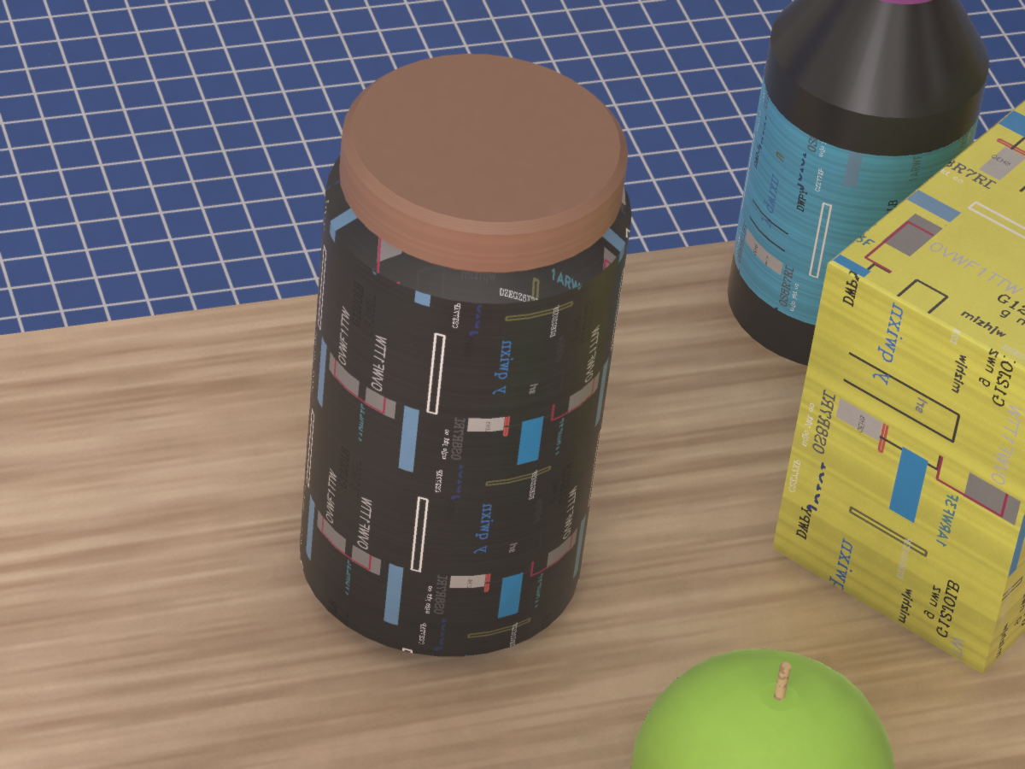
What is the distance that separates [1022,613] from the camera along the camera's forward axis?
0.930m

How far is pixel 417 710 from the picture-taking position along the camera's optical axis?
901mm

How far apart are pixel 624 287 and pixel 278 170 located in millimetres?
1043

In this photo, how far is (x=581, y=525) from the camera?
908 millimetres

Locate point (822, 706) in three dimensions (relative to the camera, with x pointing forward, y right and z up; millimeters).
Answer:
(837, 71, -74)

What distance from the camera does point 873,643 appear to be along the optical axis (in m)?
0.932

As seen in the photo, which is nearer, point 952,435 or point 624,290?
point 952,435

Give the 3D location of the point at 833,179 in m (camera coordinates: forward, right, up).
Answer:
(0.966, 0.085, 0.054)

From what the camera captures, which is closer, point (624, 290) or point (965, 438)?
point (965, 438)

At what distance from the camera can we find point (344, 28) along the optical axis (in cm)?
215.7

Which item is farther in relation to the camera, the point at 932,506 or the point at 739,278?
the point at 739,278

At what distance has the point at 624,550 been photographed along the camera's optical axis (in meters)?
0.949

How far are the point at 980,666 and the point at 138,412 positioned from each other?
0.232 metres

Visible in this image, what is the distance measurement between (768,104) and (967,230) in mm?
93

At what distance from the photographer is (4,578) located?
0.922 metres

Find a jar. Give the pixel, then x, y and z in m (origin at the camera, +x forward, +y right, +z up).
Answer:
(462, 352), at (0.839, -0.011, 0.007)

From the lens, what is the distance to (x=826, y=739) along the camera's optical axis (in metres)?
0.831

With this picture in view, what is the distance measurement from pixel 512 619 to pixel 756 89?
4.183 feet
